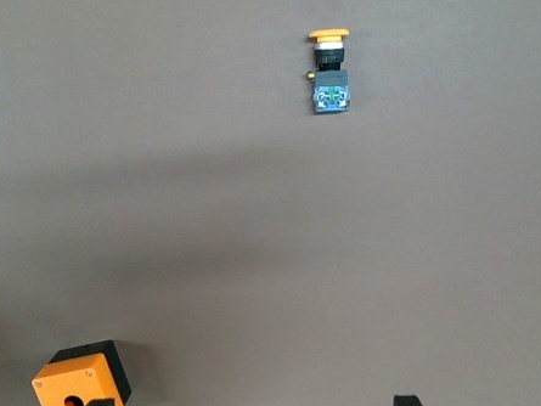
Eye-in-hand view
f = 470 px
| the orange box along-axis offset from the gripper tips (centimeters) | 33.3 |
